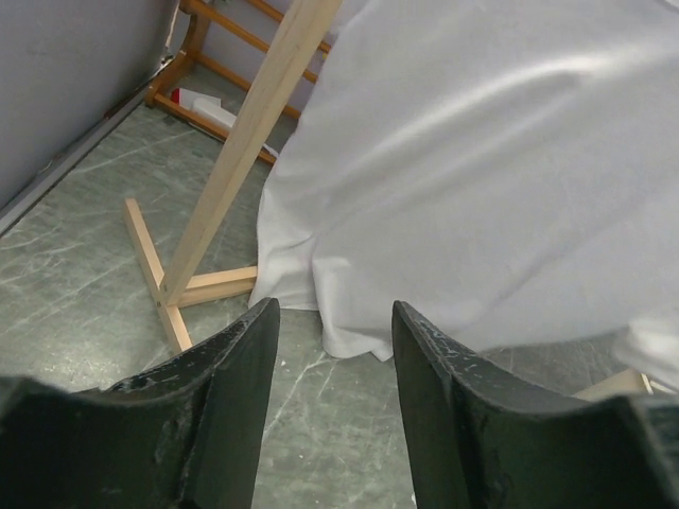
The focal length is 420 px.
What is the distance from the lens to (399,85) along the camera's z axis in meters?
0.366

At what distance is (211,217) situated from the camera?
1.105 ft

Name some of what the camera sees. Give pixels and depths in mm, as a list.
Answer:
- t-shirt (499,170): 344 mm

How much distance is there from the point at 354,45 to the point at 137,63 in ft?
1.248

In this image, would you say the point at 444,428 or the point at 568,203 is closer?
the point at 444,428

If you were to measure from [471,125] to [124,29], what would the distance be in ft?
1.459

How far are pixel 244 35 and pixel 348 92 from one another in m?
0.271

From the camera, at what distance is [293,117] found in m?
0.786

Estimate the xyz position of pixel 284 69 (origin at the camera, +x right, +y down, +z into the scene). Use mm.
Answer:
(-31, -109, 240)

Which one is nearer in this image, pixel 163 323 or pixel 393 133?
pixel 393 133

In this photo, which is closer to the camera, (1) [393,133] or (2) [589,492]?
(2) [589,492]

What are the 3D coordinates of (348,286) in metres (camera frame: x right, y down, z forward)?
(0.011, 0.033, 0.472)

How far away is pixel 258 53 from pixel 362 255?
45.1cm

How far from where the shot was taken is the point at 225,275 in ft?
1.488

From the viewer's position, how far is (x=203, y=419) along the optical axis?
0.252ft

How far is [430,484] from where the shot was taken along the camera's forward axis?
96 mm

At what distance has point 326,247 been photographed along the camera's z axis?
47.0 cm

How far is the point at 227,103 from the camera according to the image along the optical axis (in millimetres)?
705
